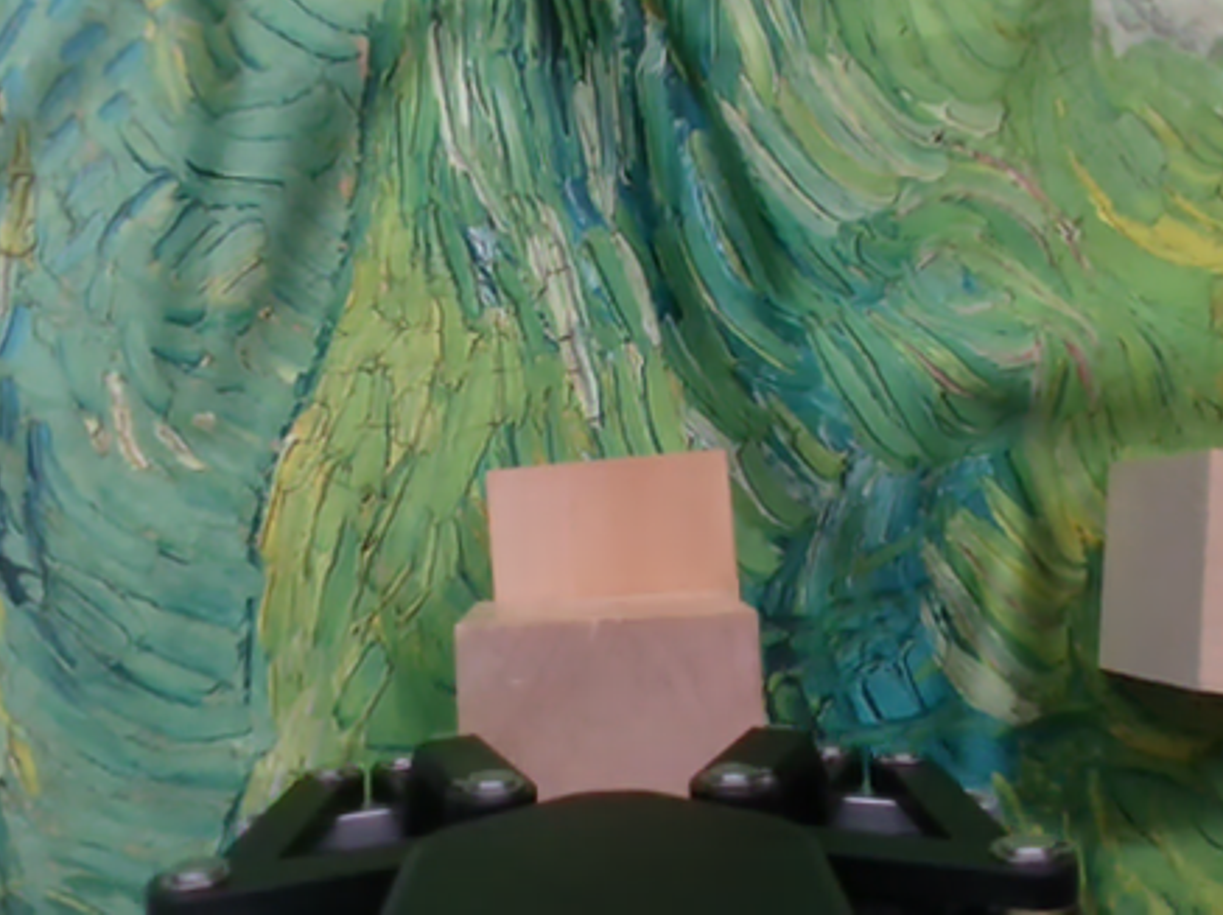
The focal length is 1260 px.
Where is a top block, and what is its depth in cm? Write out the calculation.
Pixel: (611, 527)
Opposite edges: (490, 538), (730, 525)
Span in the image = sqrt((730 - 490)**2 + (538 - 525)**2) = 240 px
Real span ~ 5.6 cm
Depth = focal length * real span / span in the image = 1260 * 5.6 / 240 = 29.4 cm
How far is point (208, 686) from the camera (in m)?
0.341
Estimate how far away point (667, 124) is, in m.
0.344
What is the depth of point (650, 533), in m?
0.295
